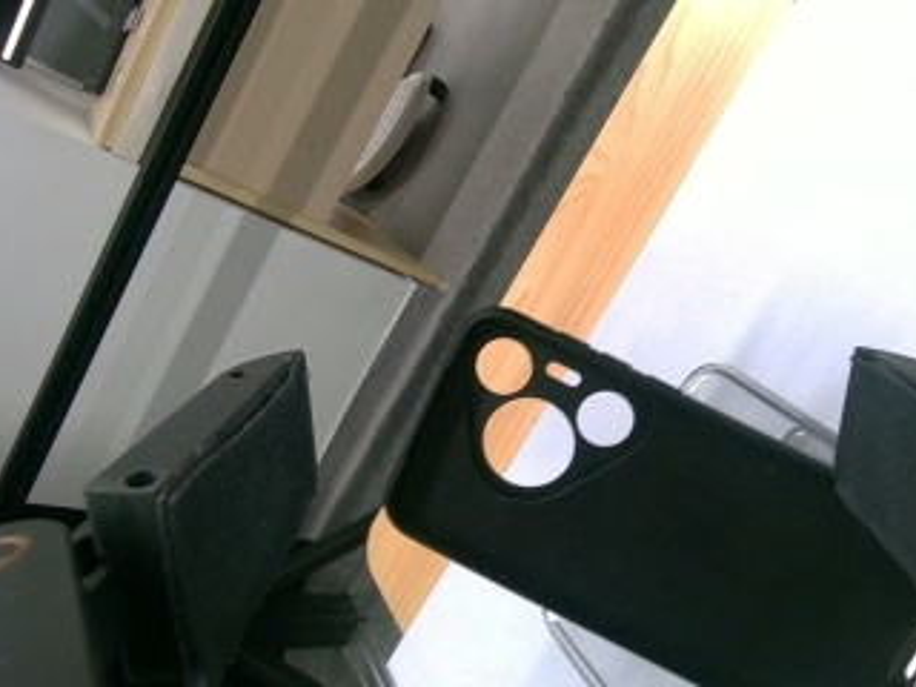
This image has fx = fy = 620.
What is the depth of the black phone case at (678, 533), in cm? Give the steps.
Actual size ≈ 16.3 cm
Endpoints: (428, 408), (914, 651)
Size in pixels = √((914 - 428)² + (651 - 408)²) = 543 px
Depth = focal length · actual size / size in pixels = 620 · 16.3 / 543 = 18.6 cm
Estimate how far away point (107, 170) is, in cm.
100.8
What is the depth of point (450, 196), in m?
1.574
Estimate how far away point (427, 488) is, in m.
0.196
